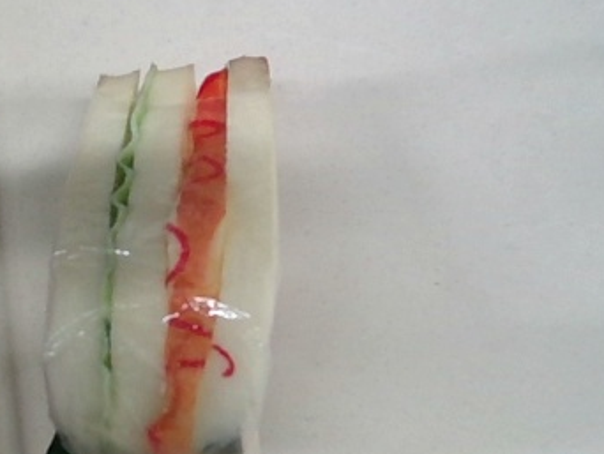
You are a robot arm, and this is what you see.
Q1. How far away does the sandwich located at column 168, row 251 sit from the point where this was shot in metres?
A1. 0.141

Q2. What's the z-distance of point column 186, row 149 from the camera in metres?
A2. 0.163

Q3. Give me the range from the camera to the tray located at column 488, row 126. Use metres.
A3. 0.242

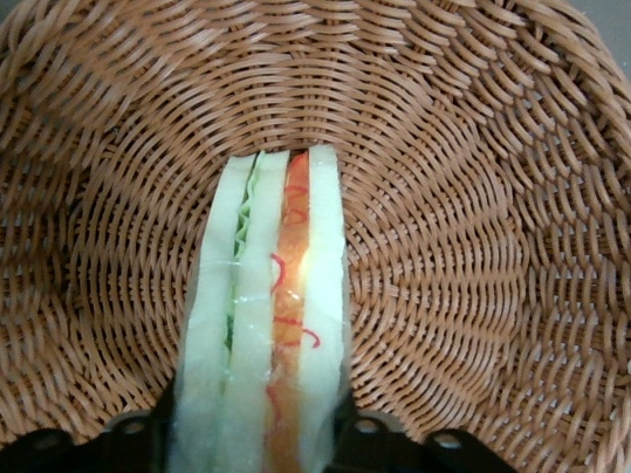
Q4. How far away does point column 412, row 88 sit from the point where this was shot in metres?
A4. 0.208

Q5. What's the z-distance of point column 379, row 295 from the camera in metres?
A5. 0.213

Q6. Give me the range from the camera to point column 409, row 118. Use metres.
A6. 0.208

